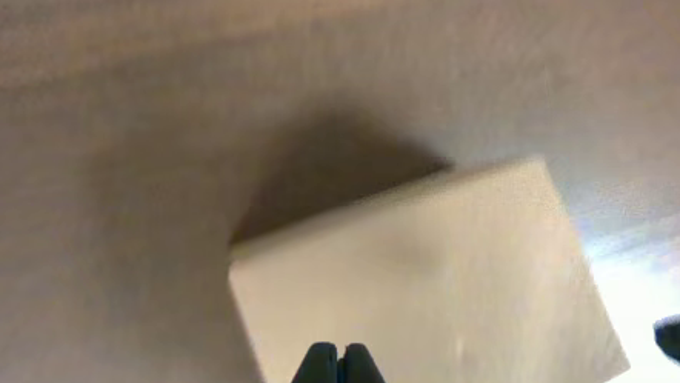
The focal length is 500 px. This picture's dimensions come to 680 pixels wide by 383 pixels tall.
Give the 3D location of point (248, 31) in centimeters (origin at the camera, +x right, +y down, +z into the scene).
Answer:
(-6.6, -11.6, 36.3)

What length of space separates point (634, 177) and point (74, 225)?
456mm

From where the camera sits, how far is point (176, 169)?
0.349m

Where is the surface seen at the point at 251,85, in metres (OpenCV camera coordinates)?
(-0.064, -0.077, 0.363)

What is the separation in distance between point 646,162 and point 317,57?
31.2 centimetres

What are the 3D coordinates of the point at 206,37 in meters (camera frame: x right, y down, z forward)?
(-0.094, -0.109, 0.356)

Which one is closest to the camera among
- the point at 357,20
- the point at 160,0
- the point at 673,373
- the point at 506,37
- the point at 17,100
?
the point at 17,100

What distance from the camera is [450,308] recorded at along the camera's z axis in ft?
0.896

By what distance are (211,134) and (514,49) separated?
25.7 centimetres

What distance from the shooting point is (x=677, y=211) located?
45.3 centimetres

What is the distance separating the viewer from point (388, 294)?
0.270 meters

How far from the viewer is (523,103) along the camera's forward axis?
416mm

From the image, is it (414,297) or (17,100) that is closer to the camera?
(414,297)

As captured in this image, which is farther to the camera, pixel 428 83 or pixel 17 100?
pixel 428 83

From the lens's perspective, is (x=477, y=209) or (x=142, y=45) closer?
(x=477, y=209)

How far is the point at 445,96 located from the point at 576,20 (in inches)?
5.70

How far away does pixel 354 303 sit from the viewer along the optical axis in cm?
26.7

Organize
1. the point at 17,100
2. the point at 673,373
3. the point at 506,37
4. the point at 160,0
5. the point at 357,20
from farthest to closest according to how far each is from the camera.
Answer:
the point at 673,373 > the point at 506,37 > the point at 357,20 > the point at 160,0 > the point at 17,100

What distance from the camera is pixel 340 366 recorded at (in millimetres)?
82

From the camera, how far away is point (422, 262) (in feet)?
0.901

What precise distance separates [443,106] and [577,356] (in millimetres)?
207

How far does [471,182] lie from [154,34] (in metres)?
0.237

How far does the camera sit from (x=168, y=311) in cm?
34.7
